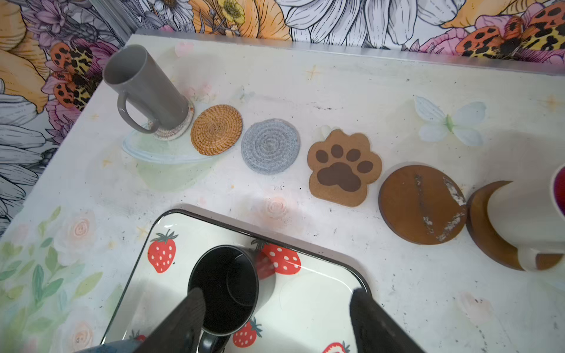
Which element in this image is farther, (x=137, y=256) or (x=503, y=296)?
(x=137, y=256)

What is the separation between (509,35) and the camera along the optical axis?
331 mm

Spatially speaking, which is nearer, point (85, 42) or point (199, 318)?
point (199, 318)

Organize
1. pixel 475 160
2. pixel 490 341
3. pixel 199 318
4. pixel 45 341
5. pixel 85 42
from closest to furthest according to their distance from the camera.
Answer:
pixel 199 318 < pixel 490 341 < pixel 475 160 < pixel 45 341 < pixel 85 42

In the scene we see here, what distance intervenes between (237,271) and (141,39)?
2.053 ft

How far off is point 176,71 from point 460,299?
65.4 centimetres

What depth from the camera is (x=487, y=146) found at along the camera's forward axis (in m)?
0.302

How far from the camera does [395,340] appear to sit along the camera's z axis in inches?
2.45

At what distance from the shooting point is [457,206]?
273mm

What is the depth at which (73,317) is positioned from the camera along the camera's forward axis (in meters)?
0.333

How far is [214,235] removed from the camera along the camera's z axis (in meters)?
0.327

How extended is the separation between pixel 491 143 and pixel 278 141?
33.1 centimetres

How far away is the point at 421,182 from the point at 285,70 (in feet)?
1.053

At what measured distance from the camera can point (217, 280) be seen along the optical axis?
0.889 feet

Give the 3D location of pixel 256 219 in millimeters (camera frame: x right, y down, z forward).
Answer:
(-34, 50, 329)

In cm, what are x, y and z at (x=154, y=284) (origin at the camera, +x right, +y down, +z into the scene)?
(-19.9, 14.8, 32.1)

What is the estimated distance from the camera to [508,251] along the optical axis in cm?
25.0
